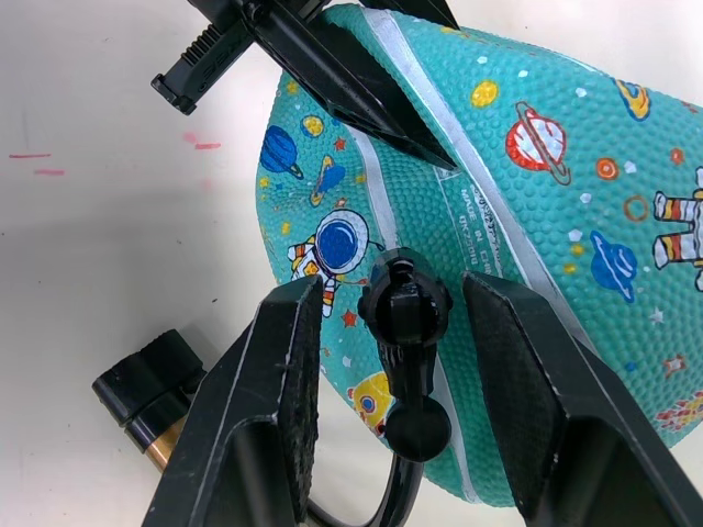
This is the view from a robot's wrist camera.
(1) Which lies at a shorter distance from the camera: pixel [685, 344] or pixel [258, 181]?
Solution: Should be pixel [685, 344].
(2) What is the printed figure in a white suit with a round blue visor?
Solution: An astronaut
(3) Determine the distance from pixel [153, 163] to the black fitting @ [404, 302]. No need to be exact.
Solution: Roughly 8 inches.
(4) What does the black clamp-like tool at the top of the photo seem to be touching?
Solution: Teal patterned fabric
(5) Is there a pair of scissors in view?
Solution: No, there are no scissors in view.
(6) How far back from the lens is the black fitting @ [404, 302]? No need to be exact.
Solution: I'd estimate 4 inches.
